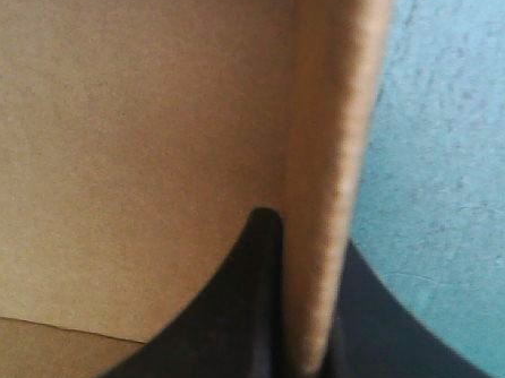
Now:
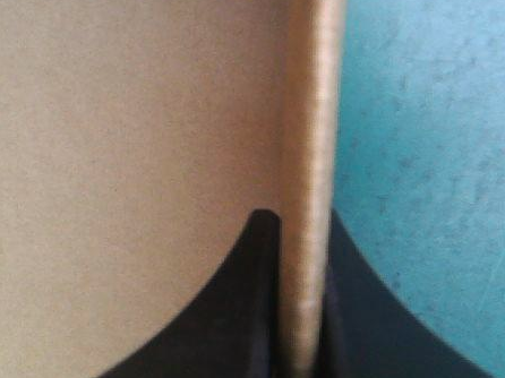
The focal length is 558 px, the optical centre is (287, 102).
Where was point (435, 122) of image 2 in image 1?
[488, 64]
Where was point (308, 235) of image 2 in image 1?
moved
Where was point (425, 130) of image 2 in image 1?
[481, 70]
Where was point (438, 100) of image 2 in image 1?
[490, 48]
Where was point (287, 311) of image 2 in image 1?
on the gripper
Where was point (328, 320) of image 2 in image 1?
on the gripper
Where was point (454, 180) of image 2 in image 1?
[502, 105]
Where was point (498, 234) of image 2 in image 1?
out of view
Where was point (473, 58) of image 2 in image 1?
out of view
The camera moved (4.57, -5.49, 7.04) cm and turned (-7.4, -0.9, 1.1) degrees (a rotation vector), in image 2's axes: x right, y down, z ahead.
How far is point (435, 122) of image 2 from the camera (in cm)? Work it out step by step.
Same point in image 1: (488, 64)
Lens distortion: small
Corrected for the turn = (488, 64) rotated by (7.4, 0.9, -1.1) degrees = (500, -14)
Disparity in y = -14 - 122 = -136 px
Pixels from centre = -14 - 102 = -116 px
Depth = (focal length * move down - pixels from centre * move ahead) / disparity = (558 * (-5.49) - (-116) * 7.04) / (-136) = (-3063.42 - (-816.64)) / (-136) = -2246.78 / (-136) = 16.5 cm
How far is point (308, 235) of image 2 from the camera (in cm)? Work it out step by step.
Same point in image 1: it moved, so can't triangulate
Depth ≈ 8.5 cm
